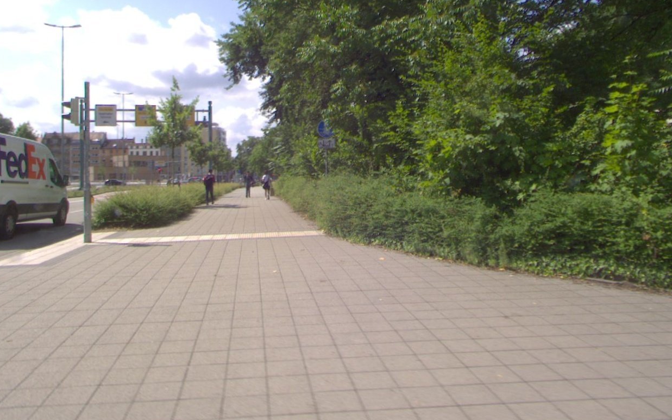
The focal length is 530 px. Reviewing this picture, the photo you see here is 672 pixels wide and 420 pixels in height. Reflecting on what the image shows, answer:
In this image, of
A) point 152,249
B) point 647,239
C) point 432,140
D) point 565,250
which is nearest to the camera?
point 647,239

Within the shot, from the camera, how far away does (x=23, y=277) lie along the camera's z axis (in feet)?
24.6

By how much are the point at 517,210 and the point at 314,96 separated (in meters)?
12.1

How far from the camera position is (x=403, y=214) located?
9302 mm

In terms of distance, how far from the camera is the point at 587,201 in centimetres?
733

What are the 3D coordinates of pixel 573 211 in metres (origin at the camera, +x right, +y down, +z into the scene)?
(3.14, 0.00, 7.47)

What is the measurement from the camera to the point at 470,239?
26.9 feet

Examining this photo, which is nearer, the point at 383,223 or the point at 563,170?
the point at 563,170

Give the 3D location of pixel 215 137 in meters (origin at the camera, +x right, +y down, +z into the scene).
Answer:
(-11.96, -6.95, 51.72)

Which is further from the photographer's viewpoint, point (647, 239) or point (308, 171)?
point (308, 171)

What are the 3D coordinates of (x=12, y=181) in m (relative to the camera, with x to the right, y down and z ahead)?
(-7.79, -0.65, 12.12)

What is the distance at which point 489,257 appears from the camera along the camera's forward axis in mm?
7981

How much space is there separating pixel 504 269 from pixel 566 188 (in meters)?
1.50

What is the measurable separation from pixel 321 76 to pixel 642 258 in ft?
52.2

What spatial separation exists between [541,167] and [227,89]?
2871 cm

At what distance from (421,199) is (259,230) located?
5.26 metres

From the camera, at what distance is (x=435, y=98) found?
393 inches

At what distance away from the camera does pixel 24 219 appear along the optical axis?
42.8ft

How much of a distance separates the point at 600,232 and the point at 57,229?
1396 cm

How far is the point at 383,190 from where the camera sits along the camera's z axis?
10423mm

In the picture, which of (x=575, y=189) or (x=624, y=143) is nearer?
(x=624, y=143)

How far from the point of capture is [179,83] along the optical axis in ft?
79.1

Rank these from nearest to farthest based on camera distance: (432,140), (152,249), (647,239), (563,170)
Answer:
(647,239) < (563,170) < (432,140) < (152,249)
